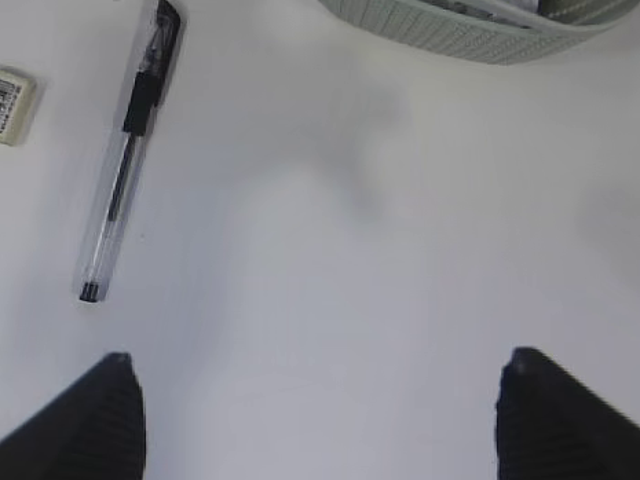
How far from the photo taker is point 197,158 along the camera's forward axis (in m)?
0.333

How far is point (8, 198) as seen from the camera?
1.064 ft

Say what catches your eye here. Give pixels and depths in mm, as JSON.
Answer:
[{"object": "pen", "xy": [130, 145], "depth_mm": 327}, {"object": "basket", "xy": [487, 22], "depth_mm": 269}]

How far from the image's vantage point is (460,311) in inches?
13.41

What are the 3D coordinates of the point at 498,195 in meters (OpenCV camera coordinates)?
(0.092, -0.023, 0.346)

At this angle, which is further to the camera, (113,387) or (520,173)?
(520,173)

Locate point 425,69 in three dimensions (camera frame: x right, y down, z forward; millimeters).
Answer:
(54, -88, 346)

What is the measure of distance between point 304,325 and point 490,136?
136 millimetres

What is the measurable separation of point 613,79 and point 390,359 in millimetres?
188

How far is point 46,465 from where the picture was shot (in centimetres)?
8.2

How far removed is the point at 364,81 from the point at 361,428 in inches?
6.82

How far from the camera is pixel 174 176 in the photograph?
332 millimetres

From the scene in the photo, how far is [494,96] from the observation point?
13.71 inches

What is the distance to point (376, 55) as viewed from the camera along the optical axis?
34.4cm

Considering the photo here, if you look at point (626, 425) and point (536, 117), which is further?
point (536, 117)

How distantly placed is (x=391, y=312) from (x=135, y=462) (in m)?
0.234

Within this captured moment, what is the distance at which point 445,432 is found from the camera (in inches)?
13.25
